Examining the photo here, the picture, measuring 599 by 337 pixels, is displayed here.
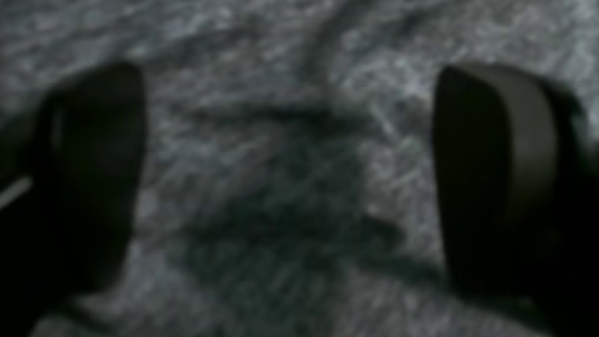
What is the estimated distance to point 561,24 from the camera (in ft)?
0.50

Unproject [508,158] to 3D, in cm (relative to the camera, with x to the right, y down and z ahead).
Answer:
(2.9, -0.2, 7.7)

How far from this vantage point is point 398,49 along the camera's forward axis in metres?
0.13

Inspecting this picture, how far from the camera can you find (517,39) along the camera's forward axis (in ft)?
0.48

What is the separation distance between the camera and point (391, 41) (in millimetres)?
131

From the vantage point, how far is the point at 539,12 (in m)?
0.15

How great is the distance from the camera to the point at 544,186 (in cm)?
7.7

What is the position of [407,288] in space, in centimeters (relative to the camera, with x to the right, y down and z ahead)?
(2.5, 2.8, 13.0)

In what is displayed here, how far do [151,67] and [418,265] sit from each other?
0.247 feet

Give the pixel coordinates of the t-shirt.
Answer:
(344, 68)

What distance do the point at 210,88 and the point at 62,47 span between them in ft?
0.10

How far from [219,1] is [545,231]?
3.13 inches

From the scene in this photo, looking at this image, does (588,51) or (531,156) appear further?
(588,51)

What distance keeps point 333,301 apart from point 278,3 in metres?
0.07

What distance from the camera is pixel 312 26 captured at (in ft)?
0.41

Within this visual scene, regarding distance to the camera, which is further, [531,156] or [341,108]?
[341,108]

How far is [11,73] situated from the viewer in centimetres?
10.4
